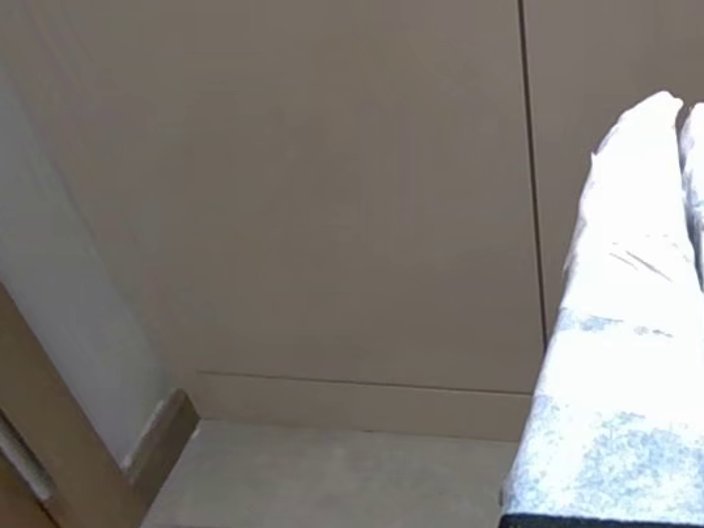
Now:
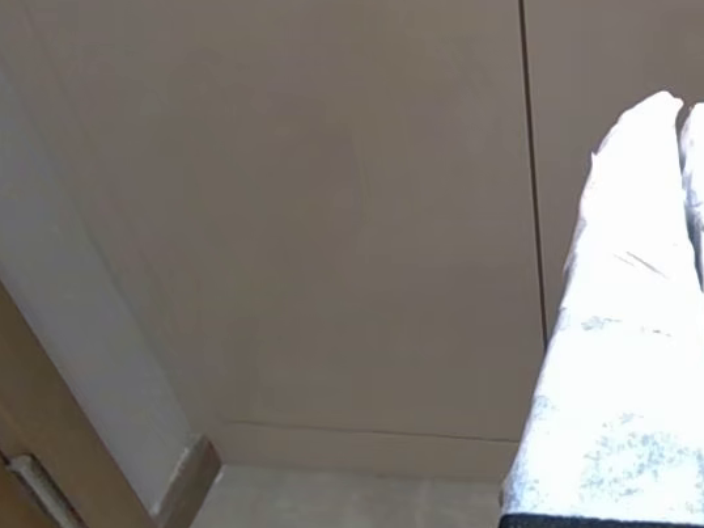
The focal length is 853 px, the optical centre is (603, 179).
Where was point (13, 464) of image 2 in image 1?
out of view
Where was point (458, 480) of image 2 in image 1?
[450, 436]
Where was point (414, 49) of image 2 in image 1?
out of view
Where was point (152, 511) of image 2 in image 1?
[122, 463]
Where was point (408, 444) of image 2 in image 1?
[396, 396]
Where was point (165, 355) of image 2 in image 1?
[136, 298]
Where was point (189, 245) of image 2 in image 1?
[158, 172]
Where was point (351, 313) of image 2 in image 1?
[333, 248]
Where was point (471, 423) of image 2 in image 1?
[462, 372]
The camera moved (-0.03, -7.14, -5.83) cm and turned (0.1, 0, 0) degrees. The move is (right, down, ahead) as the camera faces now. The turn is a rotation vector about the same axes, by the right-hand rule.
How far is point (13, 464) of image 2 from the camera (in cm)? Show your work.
Match in image 1: out of view, so can't triangulate
Estimated depth ≈ 77.7 cm
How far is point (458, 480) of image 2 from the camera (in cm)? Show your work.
Match in image 1: (450, 436)
Lens distortion: small
Corrected for the turn = (450, 436) rotated by (-0.1, 0, 0) degrees = (450, 438)
Disparity in y = 438 − 480 = -42 px
Pixels from centre = 438 − 179 = 259 px
Depth = (focal length × move down − pixels from centre × move ahead) ÷ disparity = (853 × (-7.14) − 259 × (-5.83)) ÷ (-42) = (-6090.42 − (-1509.97)) ÷ (-42) = -4580.45 ÷ (-42) = 109.1 cm
